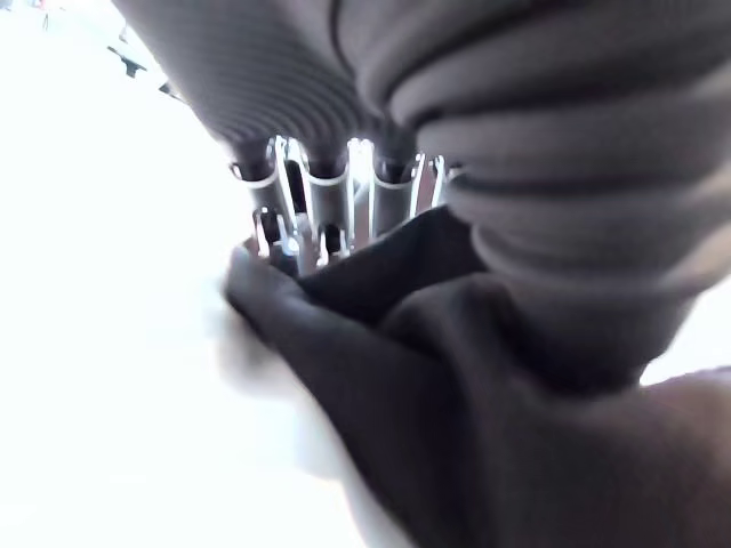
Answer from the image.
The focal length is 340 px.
Which sits further from the lens, point x=572, y=315 or point x=26, y=441?
Answer:
Point x=26, y=441.
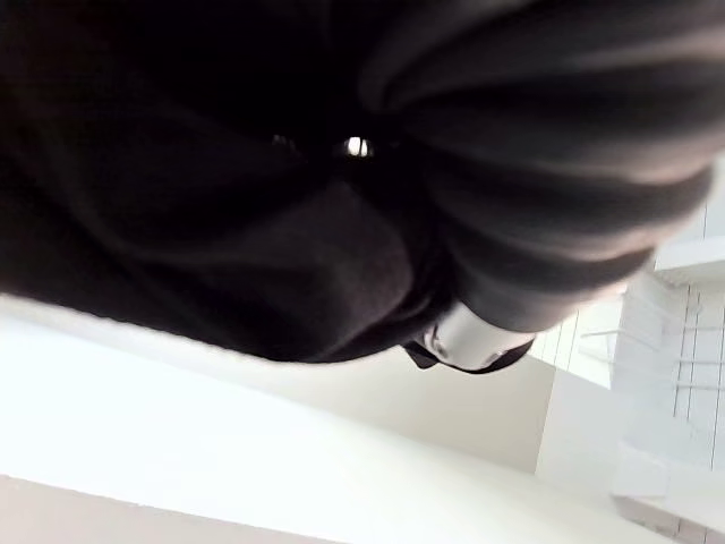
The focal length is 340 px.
Which sits further from the lens, point x=119, y=175 or point x=408, y=314?
Answer:
Point x=408, y=314.
